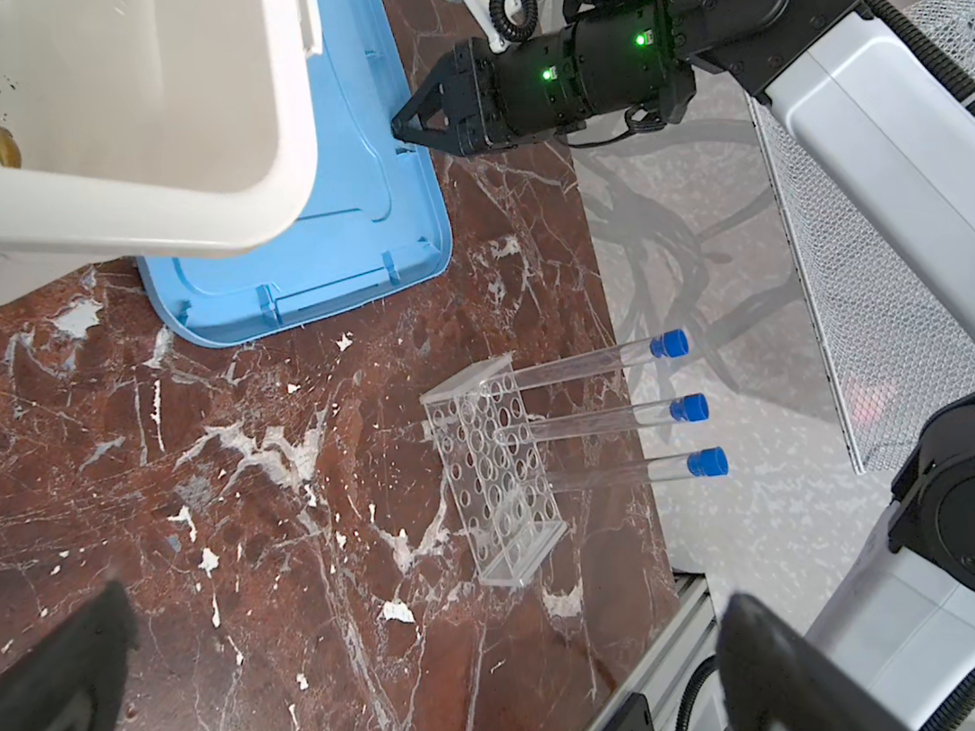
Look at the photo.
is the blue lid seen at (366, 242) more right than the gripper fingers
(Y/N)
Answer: N
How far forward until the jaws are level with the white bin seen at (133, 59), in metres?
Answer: The white bin seen at (133, 59) is 0.16 m ahead.
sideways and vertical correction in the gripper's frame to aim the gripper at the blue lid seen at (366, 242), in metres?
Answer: Aligning the claw with the blue lid seen at (366, 242) in the gripper frame takes 0.03 m left and 0.07 m down.
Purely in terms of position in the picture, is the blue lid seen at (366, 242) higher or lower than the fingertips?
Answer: The blue lid seen at (366, 242) is higher in the picture.
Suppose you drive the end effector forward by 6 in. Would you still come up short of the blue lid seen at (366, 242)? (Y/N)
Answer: Y
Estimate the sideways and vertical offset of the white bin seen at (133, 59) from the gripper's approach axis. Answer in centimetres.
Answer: In gripper coordinates, pointing the fingers straight at the white bin seen at (133, 59) calls for a shift of 10 cm left and 6 cm up.
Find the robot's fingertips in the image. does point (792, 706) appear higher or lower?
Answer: In the image, point (792, 706) appears lower than the robot's fingertips.
